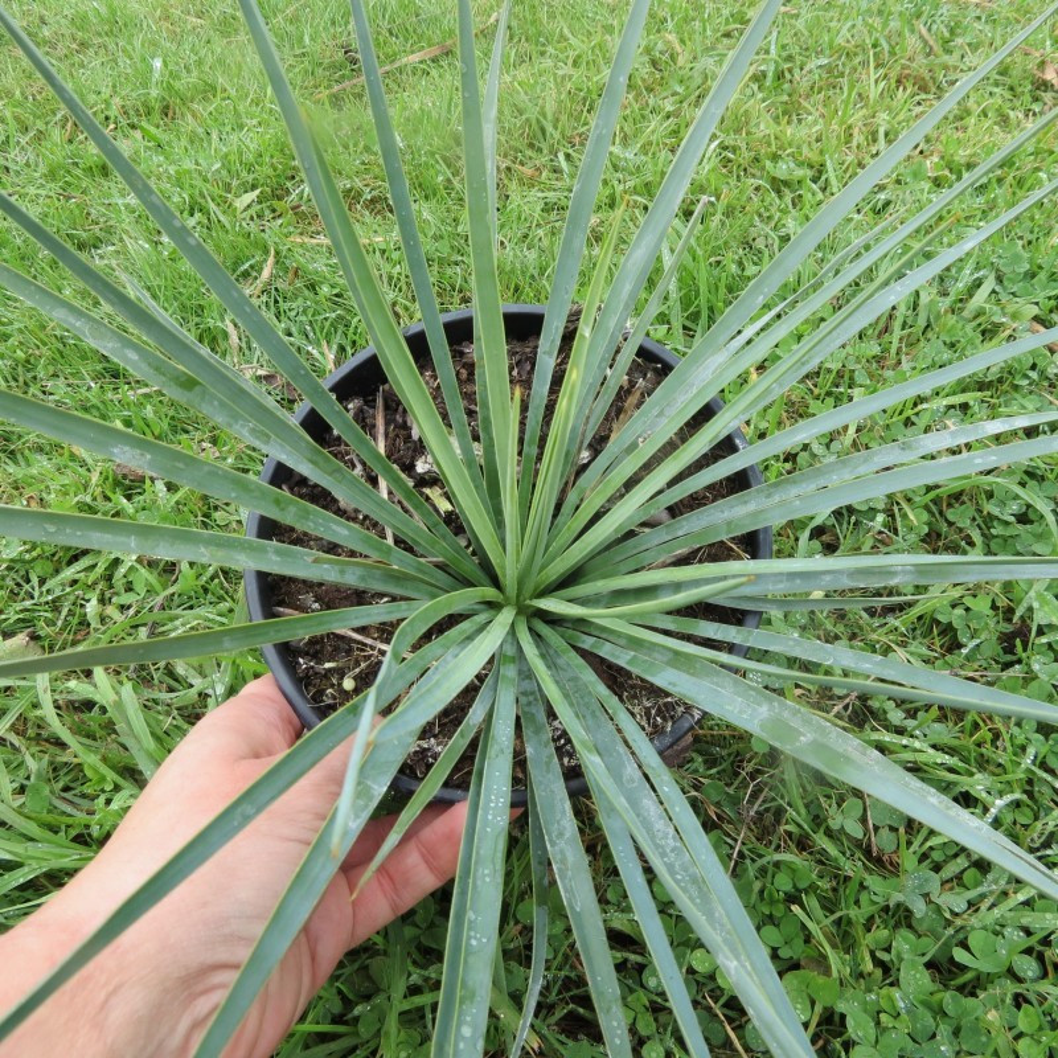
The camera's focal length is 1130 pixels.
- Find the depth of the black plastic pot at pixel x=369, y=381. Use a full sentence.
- Relative to the camera, the black plastic pot at pixel x=369, y=381 sits at a depth of 46.3 centimeters.
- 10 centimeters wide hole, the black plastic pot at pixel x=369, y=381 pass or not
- no
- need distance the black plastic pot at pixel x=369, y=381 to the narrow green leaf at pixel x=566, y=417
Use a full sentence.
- The vector from the black plastic pot at pixel x=369, y=381 to the narrow green leaf at pixel x=566, y=417 has a length of 14.8 centimeters.
